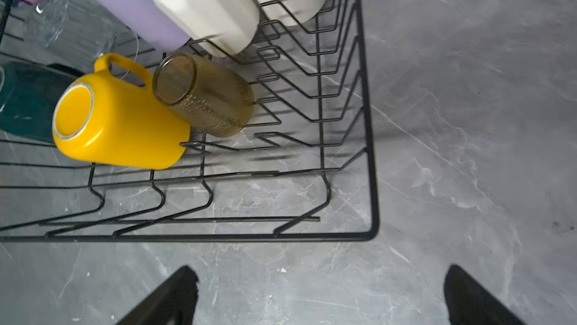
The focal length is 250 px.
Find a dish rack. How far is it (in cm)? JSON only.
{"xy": [281, 182], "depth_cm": 29.4}
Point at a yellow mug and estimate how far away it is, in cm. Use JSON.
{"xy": [115, 127], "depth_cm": 23.1}
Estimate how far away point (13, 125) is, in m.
0.264
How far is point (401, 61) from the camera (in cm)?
28.5
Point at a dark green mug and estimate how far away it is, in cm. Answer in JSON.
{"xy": [19, 90], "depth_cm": 25.5}
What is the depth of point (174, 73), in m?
0.233
